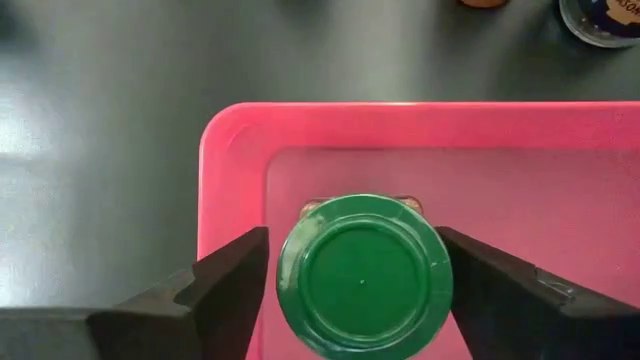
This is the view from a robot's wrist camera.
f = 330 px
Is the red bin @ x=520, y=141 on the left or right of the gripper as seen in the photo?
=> right
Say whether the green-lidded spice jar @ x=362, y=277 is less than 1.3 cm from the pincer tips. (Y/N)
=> N
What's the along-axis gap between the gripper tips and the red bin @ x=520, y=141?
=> 7.2 cm
